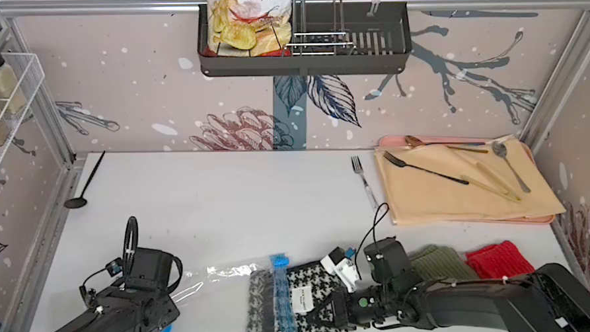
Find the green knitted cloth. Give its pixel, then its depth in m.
(440, 266), 0.967 m
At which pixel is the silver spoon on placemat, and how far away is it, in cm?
(499, 147), 122.8 cm
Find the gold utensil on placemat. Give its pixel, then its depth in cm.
(504, 192), 114.3 cm
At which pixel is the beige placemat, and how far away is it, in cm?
(499, 180), 116.7 cm
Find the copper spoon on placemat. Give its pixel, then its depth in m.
(414, 142), 1.240 m
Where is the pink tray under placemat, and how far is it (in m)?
(395, 142), 1.241 m
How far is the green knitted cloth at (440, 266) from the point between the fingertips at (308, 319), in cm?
29.1
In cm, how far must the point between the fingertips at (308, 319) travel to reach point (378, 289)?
15.3
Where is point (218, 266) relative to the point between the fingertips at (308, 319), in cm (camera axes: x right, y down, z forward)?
-18.1, -8.3, 9.7
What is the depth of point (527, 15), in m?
1.029
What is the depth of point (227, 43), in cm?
89.0
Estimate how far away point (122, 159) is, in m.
1.233
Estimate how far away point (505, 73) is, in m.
1.136
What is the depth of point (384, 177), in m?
1.172
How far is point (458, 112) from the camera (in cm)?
122.6
